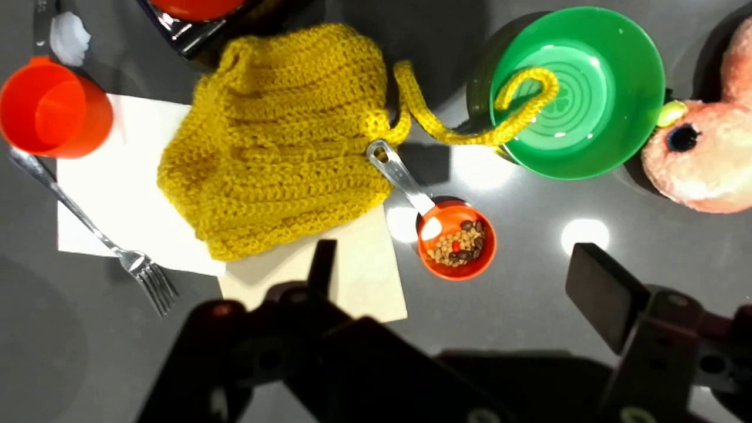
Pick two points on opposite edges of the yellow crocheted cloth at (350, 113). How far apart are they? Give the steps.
Physical size ≈ 14.4 cm
Opposite edges: (321, 26), (380, 202)
Apparent size = √((380 − 321)² + (202 − 26)²) = 186 px
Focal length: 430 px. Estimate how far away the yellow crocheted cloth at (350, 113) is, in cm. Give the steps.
Depth = focal length × physical size ÷ apparent size = 430 × 14.4 ÷ 186 = 33.3 cm
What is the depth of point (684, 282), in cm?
38.5
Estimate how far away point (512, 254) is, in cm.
38.5
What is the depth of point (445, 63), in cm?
35.1
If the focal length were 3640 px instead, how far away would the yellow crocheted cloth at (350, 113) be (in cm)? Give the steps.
Depth = focal length × physical size ÷ apparent size = 3640 × 14.4 ÷ 186 = 281.8 cm
